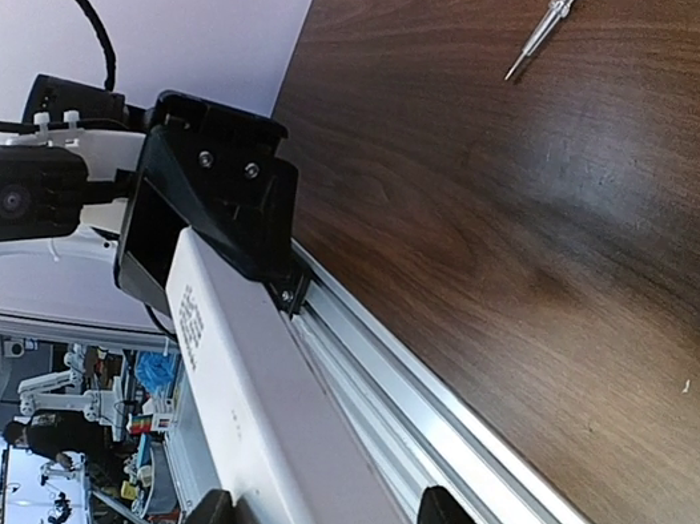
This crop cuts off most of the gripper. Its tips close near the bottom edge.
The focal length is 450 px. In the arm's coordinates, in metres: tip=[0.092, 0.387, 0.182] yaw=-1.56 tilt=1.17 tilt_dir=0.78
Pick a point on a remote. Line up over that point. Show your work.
Remote: at (249, 394)
Spot straight below the gripper: (328, 511)
Gap right in the picture ≈ -0.004 m
Gap up in the picture ≈ 0.027 m
Picture right, in the arm's axes = (cos(yaw), sin(yaw)) = (cos(-1.56), sin(-1.56)) = (0.011, -1.000)
Picture up, in the arm's axes = (-sin(yaw), cos(yaw)) = (1.000, 0.011)
Move = gap right × picture right + gap up × picture up = -0.004 × (0.011, -1.000) + 0.027 × (1.000, 0.011) = (0.027, 0.004) m
New position = tip + move = (0.092, 0.387) + (0.027, 0.004) = (0.119, 0.391) m
Distance to move = √(0.027² + 0.004²) = 0.027 m
Lined up already (within 0.02 m)? 0.027 ≥ 0.02, so no
